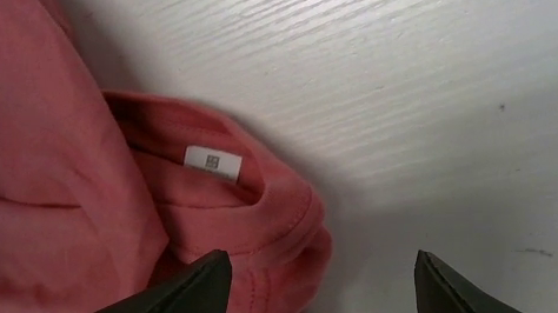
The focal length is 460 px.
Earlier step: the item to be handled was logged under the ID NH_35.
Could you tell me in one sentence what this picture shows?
A crumpled reddish cloth with a small white tag lies on a pale, wood-grained surface, with two dark gripper tips poking in at the bottom edge.

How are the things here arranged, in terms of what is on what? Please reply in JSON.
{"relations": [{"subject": "white tag", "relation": "on", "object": "red cloth"}, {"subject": "red cloth", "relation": "on", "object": "pale wood-grained surface"}]}

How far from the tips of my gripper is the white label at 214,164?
~0.092m

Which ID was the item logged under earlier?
The item was logged under the ID NH_35.

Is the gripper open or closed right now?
It's open.

